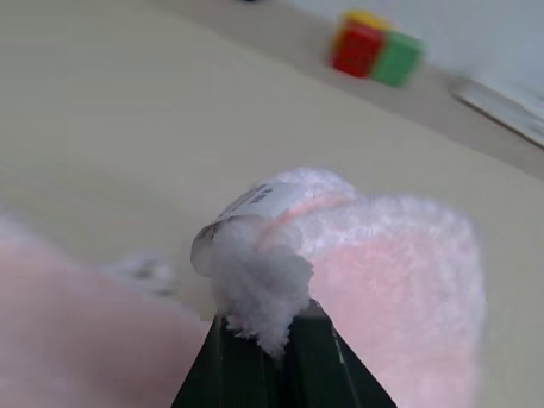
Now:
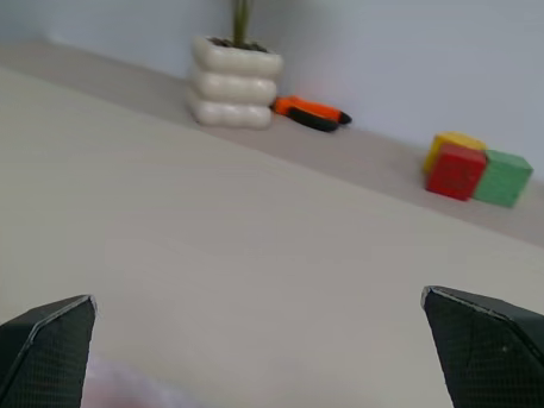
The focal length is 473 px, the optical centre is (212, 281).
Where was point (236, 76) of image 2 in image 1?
out of view
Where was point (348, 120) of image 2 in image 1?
out of view
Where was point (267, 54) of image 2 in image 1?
out of view
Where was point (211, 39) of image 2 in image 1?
out of view
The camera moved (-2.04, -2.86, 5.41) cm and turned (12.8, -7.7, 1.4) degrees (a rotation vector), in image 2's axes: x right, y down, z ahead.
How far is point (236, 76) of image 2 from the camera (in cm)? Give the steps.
Match in image 1: out of view, so can't triangulate
Depth ≈ 49.8 cm
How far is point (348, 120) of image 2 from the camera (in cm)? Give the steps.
Match in image 1: out of view, so can't triangulate
Depth ≈ 59.6 cm
